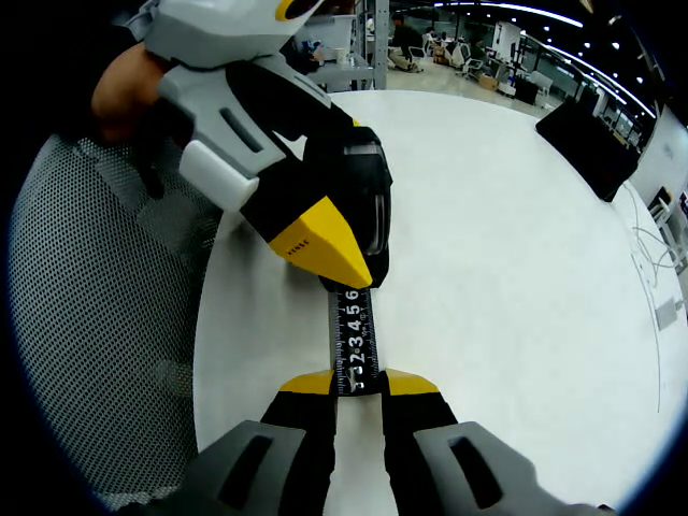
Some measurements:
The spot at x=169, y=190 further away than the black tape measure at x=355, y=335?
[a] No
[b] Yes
[b]

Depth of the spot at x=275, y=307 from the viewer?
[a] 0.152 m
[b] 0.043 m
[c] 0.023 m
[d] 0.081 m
[a]

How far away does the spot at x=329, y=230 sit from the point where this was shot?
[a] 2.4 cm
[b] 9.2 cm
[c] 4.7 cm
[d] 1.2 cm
[b]

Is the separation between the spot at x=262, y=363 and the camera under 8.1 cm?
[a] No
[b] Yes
[a]

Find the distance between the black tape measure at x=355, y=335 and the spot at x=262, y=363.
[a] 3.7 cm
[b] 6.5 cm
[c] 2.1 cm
[b]

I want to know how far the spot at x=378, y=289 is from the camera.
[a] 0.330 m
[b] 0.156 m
[b]

